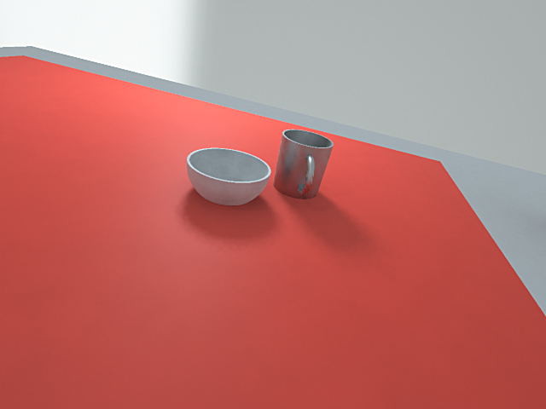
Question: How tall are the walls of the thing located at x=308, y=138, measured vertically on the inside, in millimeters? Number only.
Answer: 83

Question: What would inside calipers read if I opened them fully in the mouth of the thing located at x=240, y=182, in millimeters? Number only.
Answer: 110

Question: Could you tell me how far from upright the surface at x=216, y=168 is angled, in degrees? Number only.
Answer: 30

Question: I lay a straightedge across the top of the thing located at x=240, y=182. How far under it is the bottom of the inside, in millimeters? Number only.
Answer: 38

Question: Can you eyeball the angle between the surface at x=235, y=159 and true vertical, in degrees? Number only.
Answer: 11

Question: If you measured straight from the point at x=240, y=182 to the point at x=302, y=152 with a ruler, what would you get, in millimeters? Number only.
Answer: 111

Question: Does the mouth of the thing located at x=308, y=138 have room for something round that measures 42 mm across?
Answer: yes

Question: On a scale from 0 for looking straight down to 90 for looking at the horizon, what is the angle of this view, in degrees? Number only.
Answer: 62

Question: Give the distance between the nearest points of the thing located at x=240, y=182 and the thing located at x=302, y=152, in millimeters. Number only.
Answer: 24

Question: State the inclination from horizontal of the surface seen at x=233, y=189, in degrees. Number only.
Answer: 82

